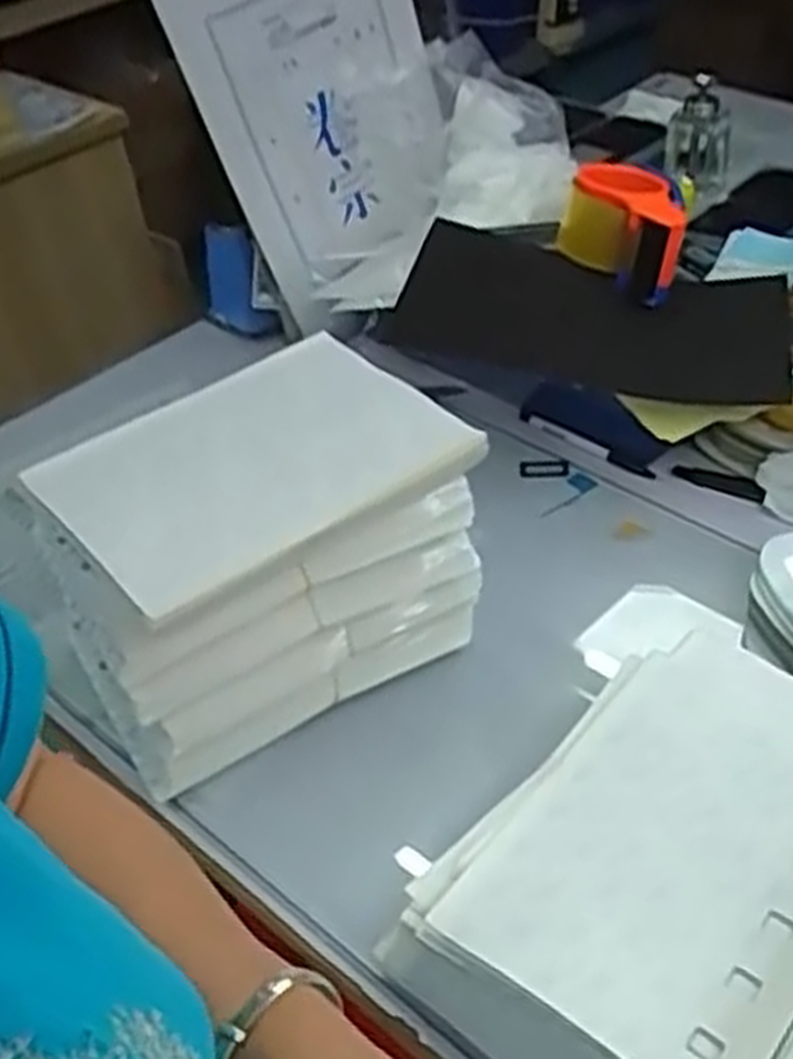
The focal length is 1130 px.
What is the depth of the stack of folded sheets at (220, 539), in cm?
69.2
